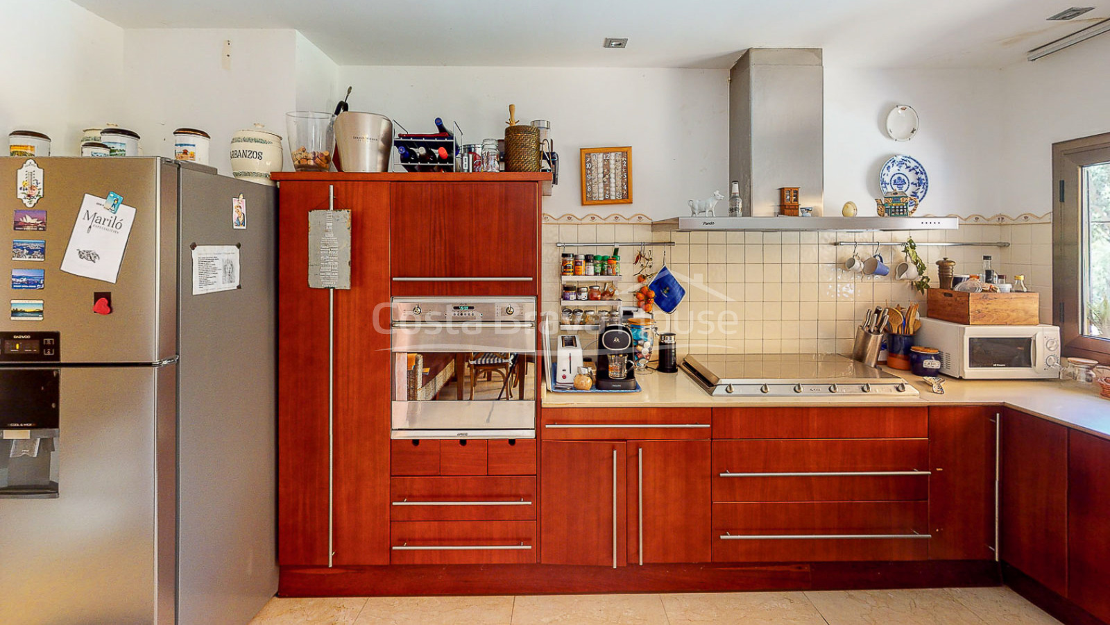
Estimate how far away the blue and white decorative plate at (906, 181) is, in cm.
294.9
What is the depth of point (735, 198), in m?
2.660
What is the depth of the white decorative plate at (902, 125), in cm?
294.7
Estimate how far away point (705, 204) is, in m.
2.590
